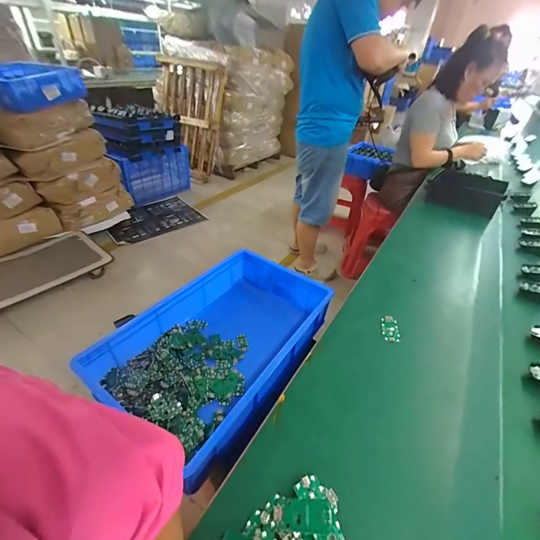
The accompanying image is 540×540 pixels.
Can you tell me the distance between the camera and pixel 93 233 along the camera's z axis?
6.844ft

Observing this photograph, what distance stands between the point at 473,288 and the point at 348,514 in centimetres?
57.8

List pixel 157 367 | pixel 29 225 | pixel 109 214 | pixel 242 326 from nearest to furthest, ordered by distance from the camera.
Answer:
pixel 157 367 → pixel 242 326 → pixel 29 225 → pixel 109 214

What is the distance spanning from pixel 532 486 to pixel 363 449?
218 mm

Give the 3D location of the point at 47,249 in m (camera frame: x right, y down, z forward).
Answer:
(-1.407, -0.133, 1.800)

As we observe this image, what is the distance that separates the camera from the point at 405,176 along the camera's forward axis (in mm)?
1535

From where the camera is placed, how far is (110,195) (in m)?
2.042

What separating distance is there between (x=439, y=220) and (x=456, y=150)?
0.681 metres

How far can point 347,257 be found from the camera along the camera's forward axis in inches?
72.32

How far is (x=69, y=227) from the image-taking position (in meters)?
1.991

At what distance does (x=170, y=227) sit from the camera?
221.3cm

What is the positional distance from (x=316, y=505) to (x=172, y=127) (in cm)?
250.5

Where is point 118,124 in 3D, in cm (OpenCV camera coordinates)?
(-111.7, -107.2, 210.4)

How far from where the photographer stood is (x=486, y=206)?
1.075 m

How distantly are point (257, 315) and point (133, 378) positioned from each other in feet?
1.392

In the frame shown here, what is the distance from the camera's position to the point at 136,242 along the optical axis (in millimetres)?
2053

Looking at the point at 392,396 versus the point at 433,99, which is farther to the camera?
the point at 433,99

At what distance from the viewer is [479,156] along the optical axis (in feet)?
4.611

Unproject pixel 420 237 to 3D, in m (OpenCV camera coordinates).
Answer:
(0.462, -0.099, 0.871)

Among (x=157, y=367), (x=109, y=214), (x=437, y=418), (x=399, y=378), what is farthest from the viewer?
(x=109, y=214)

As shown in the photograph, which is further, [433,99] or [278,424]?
[433,99]

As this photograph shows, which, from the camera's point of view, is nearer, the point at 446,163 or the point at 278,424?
the point at 278,424

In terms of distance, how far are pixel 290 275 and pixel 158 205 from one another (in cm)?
187.3
